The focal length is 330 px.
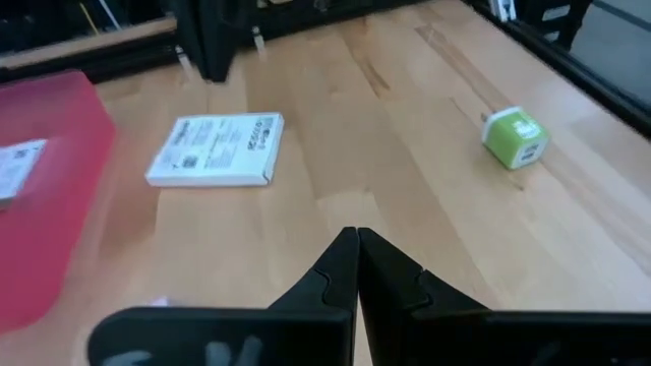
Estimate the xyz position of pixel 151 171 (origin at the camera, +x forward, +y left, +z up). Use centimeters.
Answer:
(31.0, 16.8, 1.5)

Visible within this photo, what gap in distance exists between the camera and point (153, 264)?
26.1cm

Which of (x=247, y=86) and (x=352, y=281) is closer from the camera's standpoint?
(x=352, y=281)

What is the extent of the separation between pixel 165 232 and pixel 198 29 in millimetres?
170

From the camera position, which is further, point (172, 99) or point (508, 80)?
point (172, 99)

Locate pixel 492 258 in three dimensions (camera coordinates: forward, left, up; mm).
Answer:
(225, -113, -49)

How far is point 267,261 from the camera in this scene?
0.814 feet

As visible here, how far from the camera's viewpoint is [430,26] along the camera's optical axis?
0.440 metres

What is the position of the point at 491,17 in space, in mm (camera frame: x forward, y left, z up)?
(432, -216, 224)

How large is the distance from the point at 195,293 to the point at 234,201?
84 mm

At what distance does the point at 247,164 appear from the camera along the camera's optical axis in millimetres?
298

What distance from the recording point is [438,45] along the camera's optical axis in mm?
408

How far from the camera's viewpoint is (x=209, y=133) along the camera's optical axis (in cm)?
33.2

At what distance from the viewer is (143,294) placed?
0.246m

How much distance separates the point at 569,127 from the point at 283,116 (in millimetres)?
274

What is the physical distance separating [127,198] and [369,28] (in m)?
0.371

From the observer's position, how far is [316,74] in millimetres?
402

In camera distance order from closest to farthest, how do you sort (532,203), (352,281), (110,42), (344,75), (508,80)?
(352,281)
(532,203)
(508,80)
(344,75)
(110,42)

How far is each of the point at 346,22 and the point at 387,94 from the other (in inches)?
7.41

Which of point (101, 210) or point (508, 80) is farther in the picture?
point (508, 80)

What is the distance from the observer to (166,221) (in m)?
0.288

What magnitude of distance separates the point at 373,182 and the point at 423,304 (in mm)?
225

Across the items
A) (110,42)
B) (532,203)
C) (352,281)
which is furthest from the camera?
(110,42)
